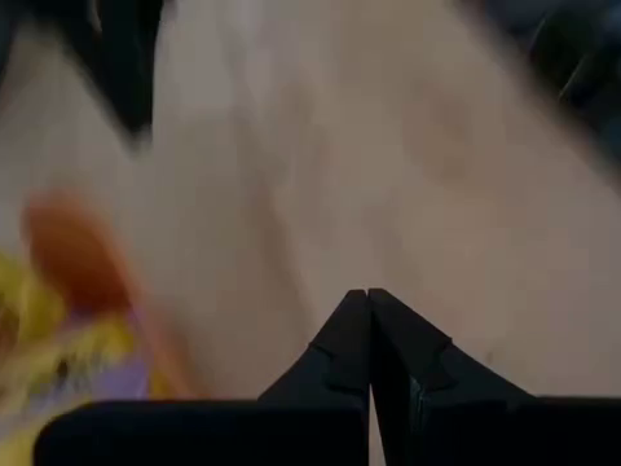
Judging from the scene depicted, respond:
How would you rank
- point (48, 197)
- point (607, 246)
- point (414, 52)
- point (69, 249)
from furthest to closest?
1. point (414, 52)
2. point (48, 197)
3. point (69, 249)
4. point (607, 246)

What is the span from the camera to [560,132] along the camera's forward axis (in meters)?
0.267

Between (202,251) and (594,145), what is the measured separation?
25.2 centimetres

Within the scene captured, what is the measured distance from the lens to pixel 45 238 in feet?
0.848

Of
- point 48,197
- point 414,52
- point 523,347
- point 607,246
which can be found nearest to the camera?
point 523,347

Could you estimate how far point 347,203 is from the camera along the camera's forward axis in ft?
0.831

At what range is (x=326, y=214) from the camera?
0.822 ft

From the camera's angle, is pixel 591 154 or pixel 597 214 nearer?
pixel 597 214

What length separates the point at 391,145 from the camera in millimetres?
275

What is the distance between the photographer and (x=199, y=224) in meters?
0.256

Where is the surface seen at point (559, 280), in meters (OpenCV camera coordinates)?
(0.130, 0.025, 0.213)

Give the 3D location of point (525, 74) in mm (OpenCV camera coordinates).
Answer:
(155, -114, 296)

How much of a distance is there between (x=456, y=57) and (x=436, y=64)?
17 mm

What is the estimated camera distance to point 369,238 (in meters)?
0.239

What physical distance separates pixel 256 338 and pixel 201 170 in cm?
12.5

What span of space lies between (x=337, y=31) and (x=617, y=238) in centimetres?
25.8

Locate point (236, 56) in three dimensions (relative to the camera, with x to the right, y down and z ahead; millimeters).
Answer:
(-61, -144, 344)

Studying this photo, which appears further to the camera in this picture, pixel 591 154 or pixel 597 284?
pixel 591 154

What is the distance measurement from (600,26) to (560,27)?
0.83 inches

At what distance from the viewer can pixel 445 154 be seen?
0.266 m

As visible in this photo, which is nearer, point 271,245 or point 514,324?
point 514,324

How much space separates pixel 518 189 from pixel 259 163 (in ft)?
0.532

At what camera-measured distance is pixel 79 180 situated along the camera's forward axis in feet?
0.939
